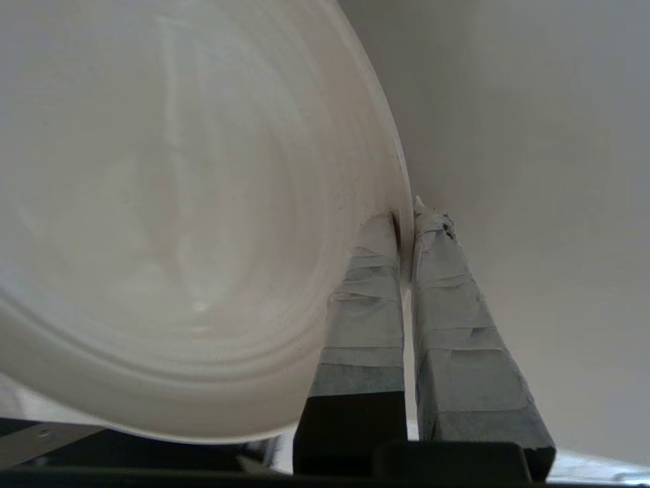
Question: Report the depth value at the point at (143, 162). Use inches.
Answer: 7.7 in

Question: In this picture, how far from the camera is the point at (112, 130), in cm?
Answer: 19.6 cm

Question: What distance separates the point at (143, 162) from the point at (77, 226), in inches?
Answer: 1.9 in

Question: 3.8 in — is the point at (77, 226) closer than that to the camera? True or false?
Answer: false

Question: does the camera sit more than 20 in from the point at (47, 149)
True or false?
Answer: false

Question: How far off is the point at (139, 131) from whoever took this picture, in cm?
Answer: 19.1 cm

